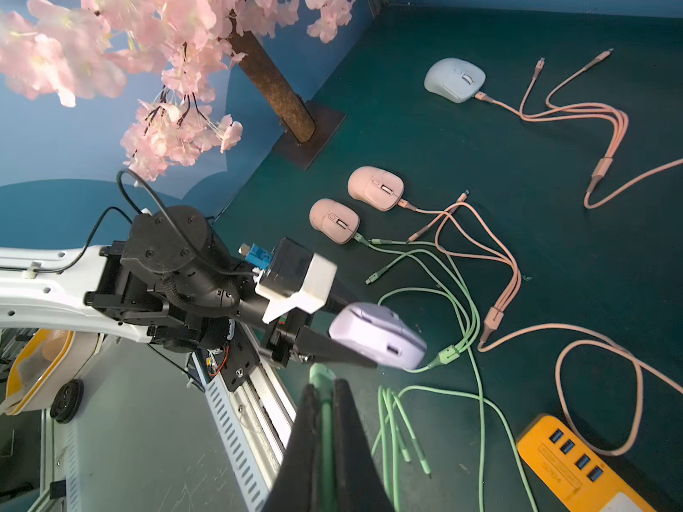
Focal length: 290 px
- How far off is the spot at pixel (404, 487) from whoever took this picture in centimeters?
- 35.2 cm
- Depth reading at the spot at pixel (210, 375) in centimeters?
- 51.5 cm
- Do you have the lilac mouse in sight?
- yes
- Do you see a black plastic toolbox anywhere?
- no
